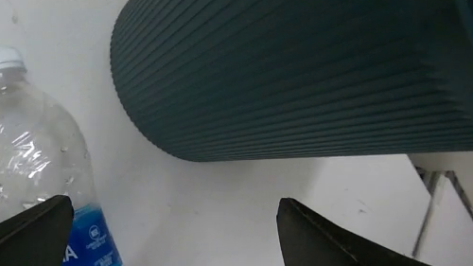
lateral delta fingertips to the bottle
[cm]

left by 8.5

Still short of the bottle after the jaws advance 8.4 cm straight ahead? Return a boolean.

False

